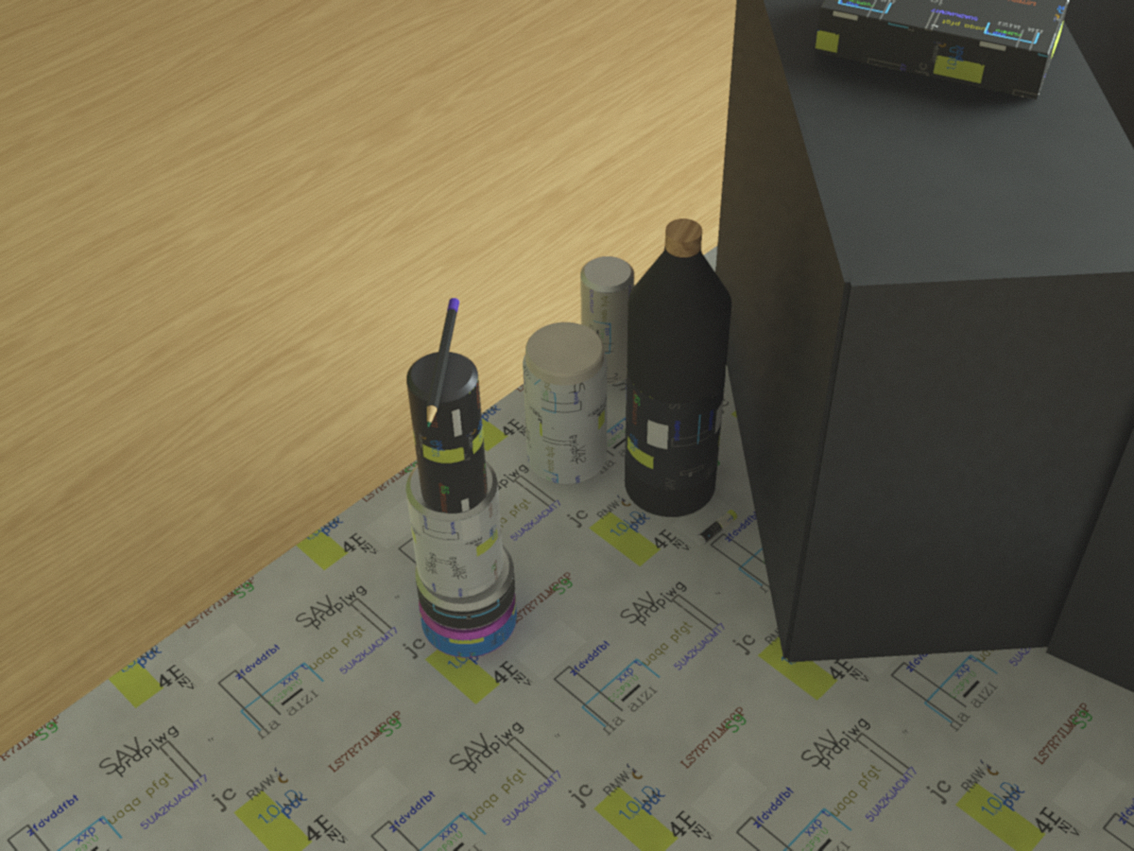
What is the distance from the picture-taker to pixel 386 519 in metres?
1.385

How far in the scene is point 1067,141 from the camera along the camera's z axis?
41.61 inches

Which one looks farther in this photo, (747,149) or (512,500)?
(512,500)

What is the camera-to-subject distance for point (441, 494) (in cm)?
113.4

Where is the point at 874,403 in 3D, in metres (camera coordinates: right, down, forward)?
(0.218, -0.016, 1.035)

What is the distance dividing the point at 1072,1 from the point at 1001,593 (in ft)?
1.897

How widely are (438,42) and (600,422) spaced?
2.332 meters

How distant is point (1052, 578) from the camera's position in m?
1.202

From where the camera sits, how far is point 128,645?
2.314m

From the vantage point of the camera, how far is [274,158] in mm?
3182

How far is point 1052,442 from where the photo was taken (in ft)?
3.535

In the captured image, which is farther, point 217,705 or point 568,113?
point 568,113

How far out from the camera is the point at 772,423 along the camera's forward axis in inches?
49.65

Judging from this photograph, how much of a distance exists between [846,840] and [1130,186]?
1.769 ft

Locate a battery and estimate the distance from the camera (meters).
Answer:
(717,527), 1.360 meters

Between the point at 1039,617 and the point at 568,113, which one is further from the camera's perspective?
the point at 568,113

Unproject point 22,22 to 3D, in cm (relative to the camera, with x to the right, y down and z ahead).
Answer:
(-133.0, -98.4, 357.5)

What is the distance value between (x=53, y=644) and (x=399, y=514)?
45.87 inches
